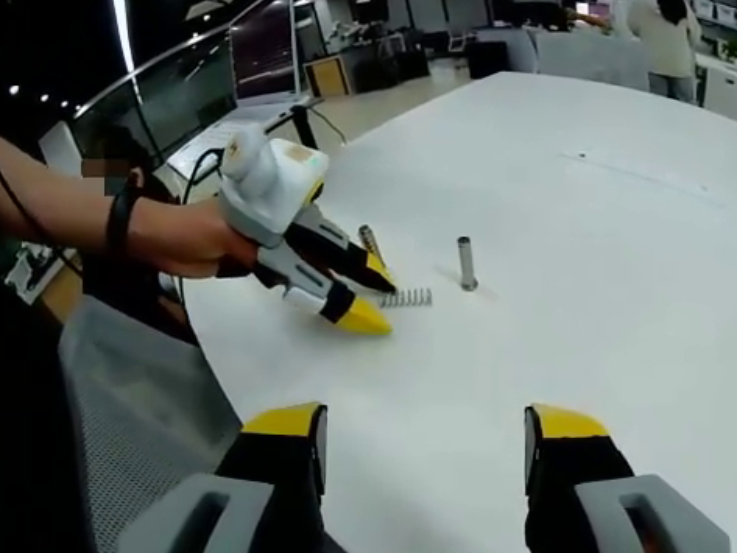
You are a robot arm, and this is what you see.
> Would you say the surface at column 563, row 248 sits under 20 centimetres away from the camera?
no
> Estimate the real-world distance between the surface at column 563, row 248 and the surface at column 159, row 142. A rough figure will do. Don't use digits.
six hundred forty centimetres
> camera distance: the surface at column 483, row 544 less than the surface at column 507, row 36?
yes
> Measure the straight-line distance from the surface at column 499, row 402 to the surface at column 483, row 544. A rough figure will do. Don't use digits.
eleven centimetres
